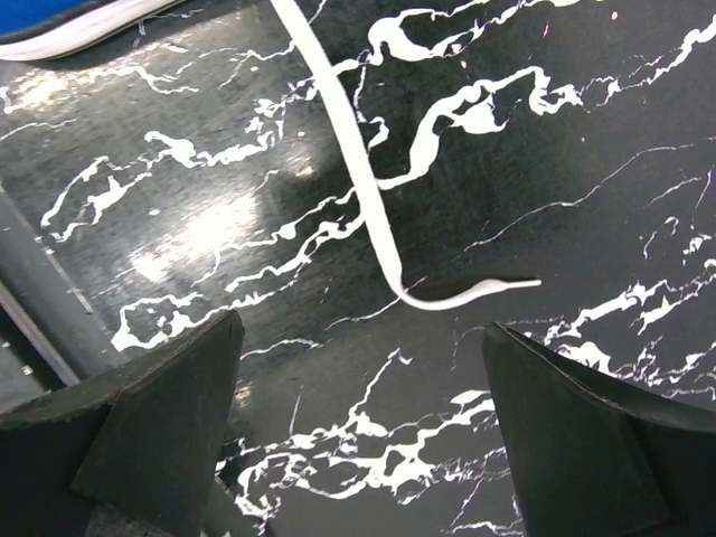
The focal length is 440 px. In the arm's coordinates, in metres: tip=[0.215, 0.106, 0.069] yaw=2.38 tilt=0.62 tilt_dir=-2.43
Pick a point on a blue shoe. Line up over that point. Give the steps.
Blue shoe: pixel (38, 28)
Where the gripper would land: (349, 281)
Offset right in the image ≈ -0.108 m
Offset up in the image ≈ 0.102 m
Image right, in the arm's axes = (cos(yaw), sin(yaw)) = (cos(2.38), sin(2.38)) = (-0.724, 0.690)
Image up, in the arm's axes = (-sin(yaw), cos(yaw)) = (-0.690, -0.724)
Move = offset right × image right + offset up × image up = -0.108 × (-0.724, 0.690) + 0.102 × (-0.690, -0.724) = (0.008, -0.148) m
Target = tip + move = (0.215, 0.106) + (0.008, -0.148) = (0.223, -0.042) m
Distance to move = √(0.008² + (-0.148)²) = 0.148 m
Lined up before the move (within 0.02 m)? 0.148 ≥ 0.02, so no
